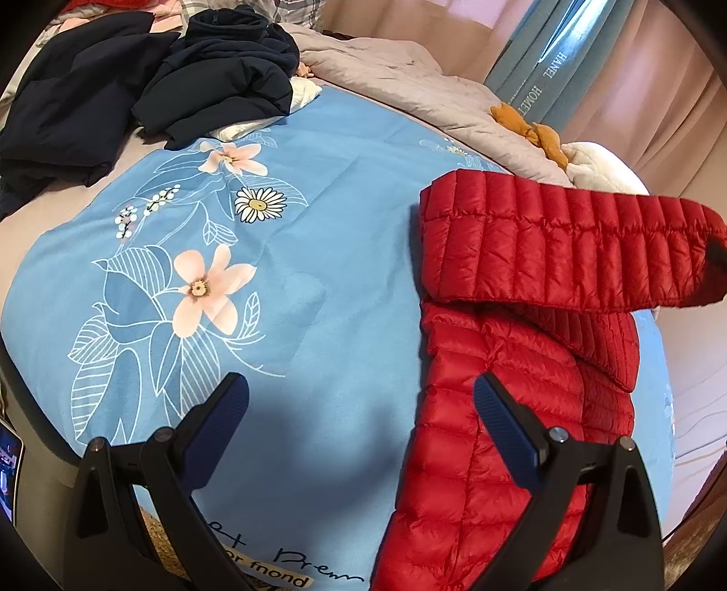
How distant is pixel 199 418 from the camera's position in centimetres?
7.1

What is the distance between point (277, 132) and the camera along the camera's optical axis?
14.10 inches

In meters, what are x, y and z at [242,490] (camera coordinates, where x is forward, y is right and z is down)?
(0.134, -0.077, 0.122)

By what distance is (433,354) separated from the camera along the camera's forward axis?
0.712ft

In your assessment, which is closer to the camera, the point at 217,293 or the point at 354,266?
the point at 217,293

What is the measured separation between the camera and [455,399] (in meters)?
0.195

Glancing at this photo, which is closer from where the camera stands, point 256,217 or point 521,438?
point 521,438

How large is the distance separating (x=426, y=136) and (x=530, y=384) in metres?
0.539

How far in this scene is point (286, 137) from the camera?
1.165 ft

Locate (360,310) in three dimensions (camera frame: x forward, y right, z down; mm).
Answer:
(234, -3, 11)

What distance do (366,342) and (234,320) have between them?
0.344ft

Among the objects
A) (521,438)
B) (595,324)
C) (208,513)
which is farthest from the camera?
(595,324)

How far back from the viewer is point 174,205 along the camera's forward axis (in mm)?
230

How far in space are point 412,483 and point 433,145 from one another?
1.902 feet

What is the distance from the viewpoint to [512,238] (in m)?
0.225

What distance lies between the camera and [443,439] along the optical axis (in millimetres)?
178

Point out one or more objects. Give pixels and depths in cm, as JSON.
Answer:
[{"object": "blue flowered sheet", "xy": [341, 227], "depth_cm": 28.4}]

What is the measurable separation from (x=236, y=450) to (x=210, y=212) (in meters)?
0.218
